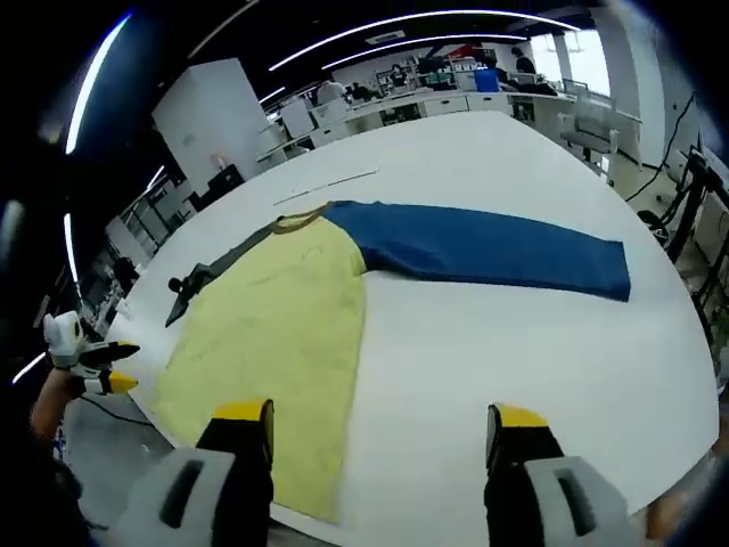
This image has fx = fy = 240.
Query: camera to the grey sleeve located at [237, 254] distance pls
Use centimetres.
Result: 43 centimeters
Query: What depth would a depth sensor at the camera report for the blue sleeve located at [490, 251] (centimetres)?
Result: 22 centimeters
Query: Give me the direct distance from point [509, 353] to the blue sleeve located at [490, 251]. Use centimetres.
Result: 11 centimeters
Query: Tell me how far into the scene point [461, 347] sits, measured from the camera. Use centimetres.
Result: 17 centimeters
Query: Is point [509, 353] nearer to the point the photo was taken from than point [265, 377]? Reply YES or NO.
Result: YES
